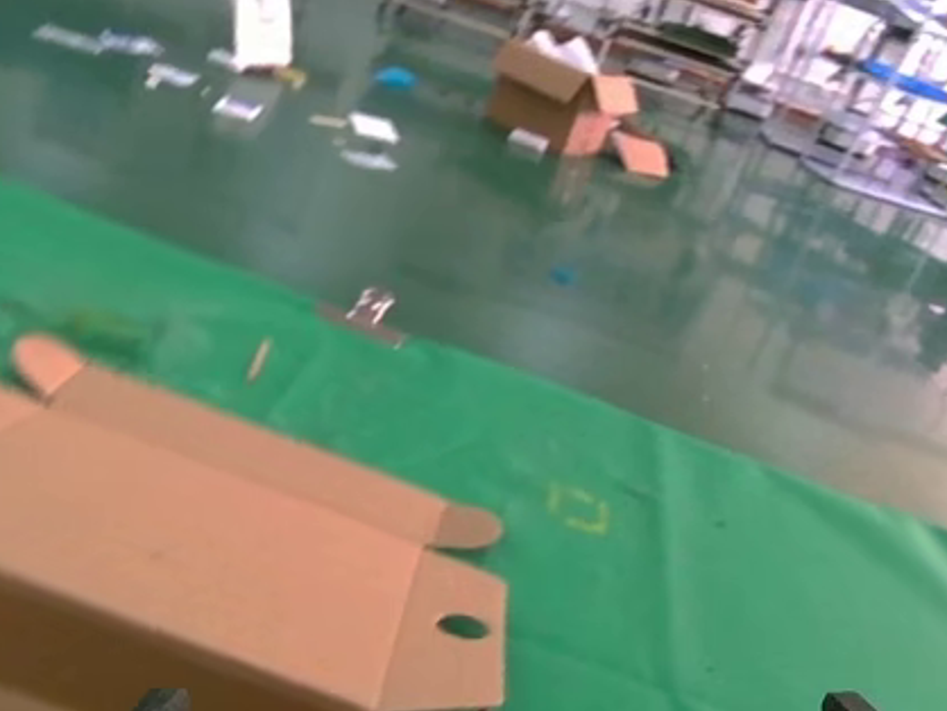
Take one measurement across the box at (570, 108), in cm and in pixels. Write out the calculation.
Real size ≈ 61.8 cm
Edges: (498, 82), (615, 124)
Size in pixels = √((615 − 498)² + (124 − 82)²) = 124 px
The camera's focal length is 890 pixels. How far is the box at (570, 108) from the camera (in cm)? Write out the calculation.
Depth = focal length × real size ÷ size in pixels = 890 × 61.8 ÷ 124 = 443.6 cm
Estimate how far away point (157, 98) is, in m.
3.435
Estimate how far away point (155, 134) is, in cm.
312.5
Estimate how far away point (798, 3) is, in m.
5.764
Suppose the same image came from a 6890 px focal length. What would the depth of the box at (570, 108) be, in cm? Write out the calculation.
Depth = focal length × real size ÷ size in pixels = 6890 × 61.8 ÷ 124 = 3433.9 cm
